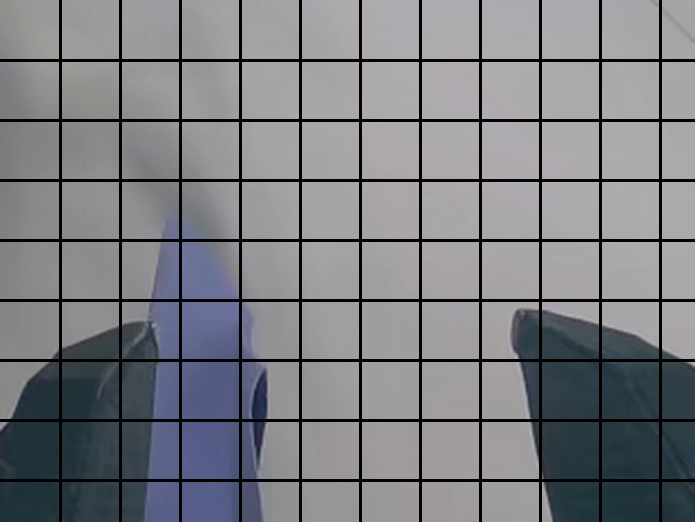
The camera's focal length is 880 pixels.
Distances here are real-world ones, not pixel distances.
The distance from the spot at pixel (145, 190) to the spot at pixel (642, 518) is 17.0 cm.
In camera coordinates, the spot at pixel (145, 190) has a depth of 21.9 cm.
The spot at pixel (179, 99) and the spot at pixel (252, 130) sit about 2.4 cm from each other.
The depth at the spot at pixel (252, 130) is 25.1 cm.
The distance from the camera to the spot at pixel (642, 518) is 7.1 cm.
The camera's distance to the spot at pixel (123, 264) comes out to 19.8 cm.
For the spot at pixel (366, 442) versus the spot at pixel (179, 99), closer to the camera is the spot at pixel (366, 442).
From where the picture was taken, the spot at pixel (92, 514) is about 6.6 cm away.
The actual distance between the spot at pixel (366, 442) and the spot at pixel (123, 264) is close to 6.9 cm.
